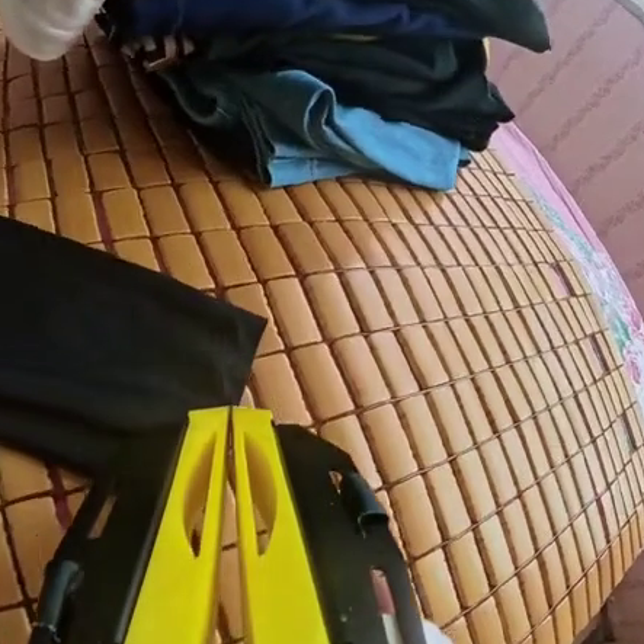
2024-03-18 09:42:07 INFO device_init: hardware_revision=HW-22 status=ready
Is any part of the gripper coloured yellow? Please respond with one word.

Yes

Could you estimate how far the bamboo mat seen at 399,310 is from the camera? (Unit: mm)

Close to 230 millimetres.

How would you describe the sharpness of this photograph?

The photograph is somewhat soft, with fine detail slightly smeared.

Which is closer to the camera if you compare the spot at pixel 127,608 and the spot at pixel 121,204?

It looks like the spot at pixel 127,608 is nearer.

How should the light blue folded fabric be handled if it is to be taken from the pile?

It should be drawn out gently while the items resting above it are supported, so that the pile does not topple.

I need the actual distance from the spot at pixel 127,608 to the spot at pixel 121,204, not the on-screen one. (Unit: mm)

I'd say 191 millimetres.

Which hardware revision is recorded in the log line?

The recorded hardware revision is HW-22.

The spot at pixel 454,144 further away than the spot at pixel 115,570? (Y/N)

Y.

